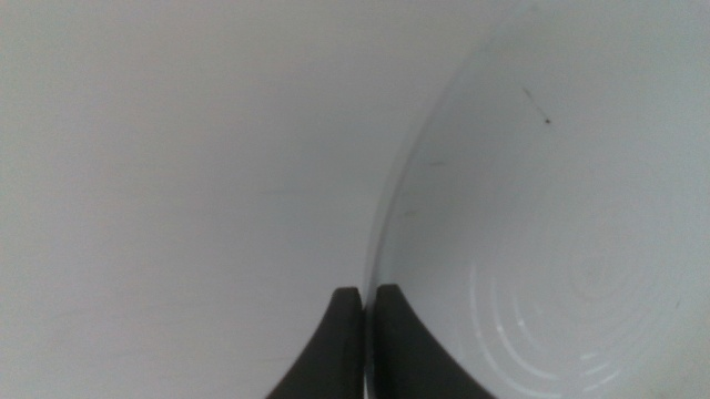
Please compare the spot at (44, 294) and the spot at (604, 83) and say which is nearer to the camera.
(a) the spot at (44, 294)
(b) the spot at (604, 83)
b

In this image, which is closer: the white bowl at pixel (533, 222) or the spot at (164, 345)?
(a) the white bowl at pixel (533, 222)
(b) the spot at (164, 345)
a

the spot at (495, 253) further than 0.08 m from cam
(a) No
(b) Yes
b

i need the depth for the spot at (649, 77)
(a) 0.389 m
(b) 0.140 m
(c) 0.233 m
b

What is the depth value of the spot at (427, 277)?
(a) 0.069 m
(b) 0.140 m
(c) 0.034 m
(d) 0.282 m
b

Depth estimate for the spot at (691, 83), please.
(a) 0.144 m
(b) 0.031 m
(c) 0.067 m
(d) 0.014 m
a

